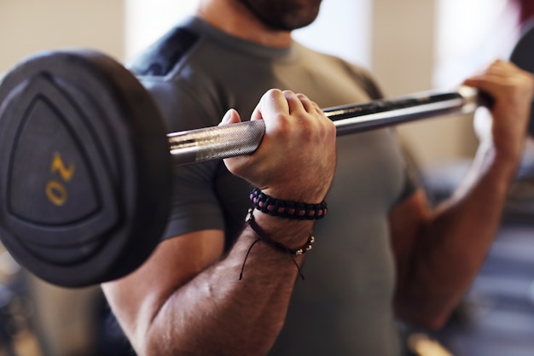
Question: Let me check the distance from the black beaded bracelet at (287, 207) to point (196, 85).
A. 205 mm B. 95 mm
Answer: A

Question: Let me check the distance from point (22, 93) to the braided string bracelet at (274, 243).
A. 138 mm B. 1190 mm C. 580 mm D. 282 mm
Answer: D

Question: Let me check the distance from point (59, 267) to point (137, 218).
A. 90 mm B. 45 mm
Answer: A

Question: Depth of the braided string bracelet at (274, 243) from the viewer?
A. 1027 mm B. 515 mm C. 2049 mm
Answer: A

